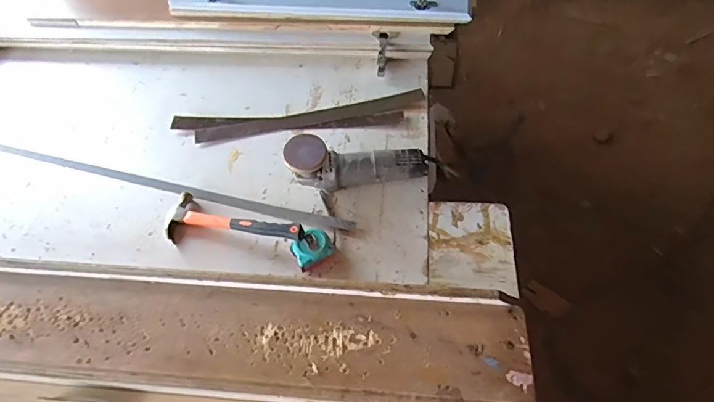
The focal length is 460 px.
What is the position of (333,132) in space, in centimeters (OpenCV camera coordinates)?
(-5.2, -15.0, 100.0)

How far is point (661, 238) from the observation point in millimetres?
1661

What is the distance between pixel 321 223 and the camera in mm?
847

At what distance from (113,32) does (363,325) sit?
1041mm

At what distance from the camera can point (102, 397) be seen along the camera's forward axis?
67.1 cm

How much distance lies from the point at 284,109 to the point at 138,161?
0.338m

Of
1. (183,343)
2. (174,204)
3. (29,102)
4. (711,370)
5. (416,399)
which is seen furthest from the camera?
(711,370)

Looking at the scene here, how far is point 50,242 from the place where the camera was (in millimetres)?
866

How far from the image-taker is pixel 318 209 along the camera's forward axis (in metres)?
0.873

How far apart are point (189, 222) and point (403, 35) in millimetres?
665

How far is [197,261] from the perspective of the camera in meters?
0.826

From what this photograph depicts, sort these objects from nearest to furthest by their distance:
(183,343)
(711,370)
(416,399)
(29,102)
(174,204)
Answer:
(416,399) < (183,343) < (174,204) < (29,102) < (711,370)

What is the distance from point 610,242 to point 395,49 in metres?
1.137

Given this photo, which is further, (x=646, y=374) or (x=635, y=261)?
(x=635, y=261)

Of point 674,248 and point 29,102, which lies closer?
point 29,102

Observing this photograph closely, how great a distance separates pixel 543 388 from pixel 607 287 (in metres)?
0.442

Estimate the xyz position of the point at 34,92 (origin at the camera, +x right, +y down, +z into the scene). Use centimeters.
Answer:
(-82.5, -27.9, 117.0)

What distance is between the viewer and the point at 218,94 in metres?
1.109

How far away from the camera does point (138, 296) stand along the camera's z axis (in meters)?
0.766

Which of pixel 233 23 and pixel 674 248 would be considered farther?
pixel 674 248

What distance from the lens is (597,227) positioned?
5.574 ft

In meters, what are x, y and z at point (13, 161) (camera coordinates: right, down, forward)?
(-0.753, -0.086, 1.002)

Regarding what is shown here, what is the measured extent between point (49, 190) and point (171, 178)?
0.258m
